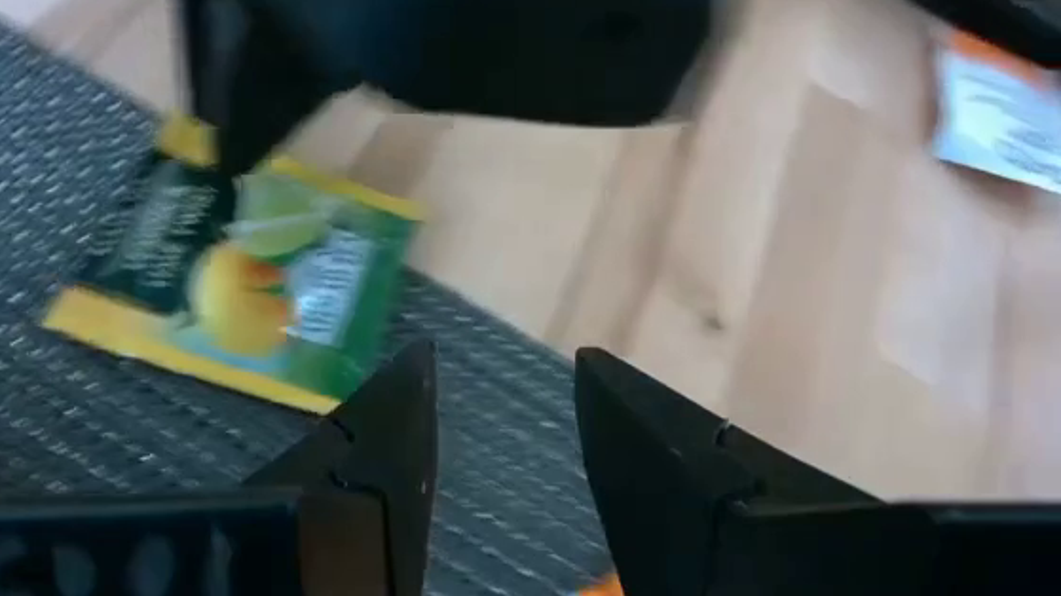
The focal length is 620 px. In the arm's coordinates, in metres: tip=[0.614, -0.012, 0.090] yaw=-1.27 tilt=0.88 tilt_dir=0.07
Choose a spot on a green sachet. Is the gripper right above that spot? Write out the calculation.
Green sachet: at (236, 287)
Going straight down, the gripper lands at: (438, 441)
Error right in the image ≈ -0.057 m
Error up in the image ≈ 0.035 m
Image right, in the arm's axes = (cos(yaw), sin(yaw)) = (cos(-1.27), sin(-1.27)) = (0.296, -0.955)
Image up, in the arm's axes = (-sin(yaw), cos(yaw)) = (0.955, 0.296)
Move = error right × image right + error up × image up = -0.057 × (0.296, -0.955) + 0.035 × (0.955, 0.296) = (0.017, 0.065) m
New position = tip + move = (0.614, -0.012) + (0.017, 0.065) = (0.631, 0.053) m
Distance to move = √(0.017² + 0.065²) = 0.067 m
Lined up (within 0.02 m)? 0.067 ≥ 0.02, so no
